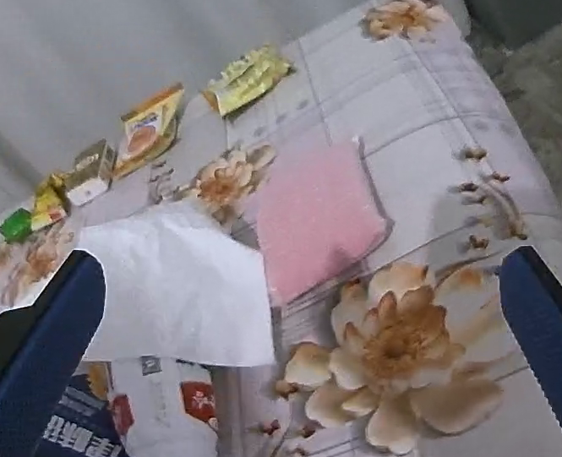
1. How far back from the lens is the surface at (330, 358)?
292 millimeters.
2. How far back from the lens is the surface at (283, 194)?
363 millimeters.
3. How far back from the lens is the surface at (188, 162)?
518 millimeters.
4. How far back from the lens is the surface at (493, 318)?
248 millimeters.
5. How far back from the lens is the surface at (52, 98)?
1179 millimeters.
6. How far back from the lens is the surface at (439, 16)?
463 millimeters.
